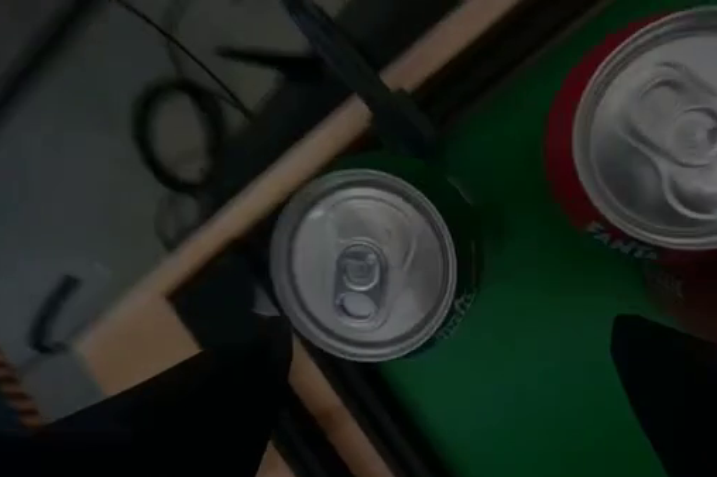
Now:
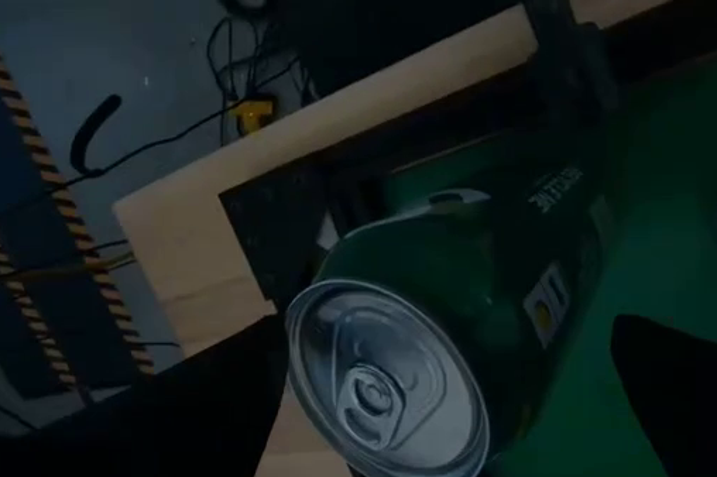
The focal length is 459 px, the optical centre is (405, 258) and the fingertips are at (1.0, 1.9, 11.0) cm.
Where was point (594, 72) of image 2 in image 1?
[412, 118]
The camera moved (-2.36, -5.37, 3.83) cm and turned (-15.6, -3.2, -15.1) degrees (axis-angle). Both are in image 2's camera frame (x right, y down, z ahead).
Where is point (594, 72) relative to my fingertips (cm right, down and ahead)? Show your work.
In image 1: (412, 118)
Lens distortion: small
Corrected for the turn = (412, 118) rotated by (15.6, 3.2, 15.1) degrees = (499, -23)
Shift in x = 499 - 594 = -95 px
Pixels from centre = 499 - 405 = 94 px
Depth = (focal length * move right - pixels from centre * move ahead) / shift = (459 * (-2.36) - 94 * 3.83) / (-95) = (-1083.24 - 360.02) / (-95) = -1443.26 / (-95) = 15.2 cm
Right of the camera = (x - centre x) * depth / focal length = (594 - 405) * 15.2 / 459 = 6.3 cm
Down from the camera = (y - centre y) * depth / focal length = (72 - 258) * 15.2 / 459 = -6.2 cm
From the fingertips = (right, down, depth) - fingertips = (6.3, -6.2, 15.2) - (1.0, 1.9, 11.0) = (5.3, -8.1, 4.2) cm
Is that point where the fingertips would close? no
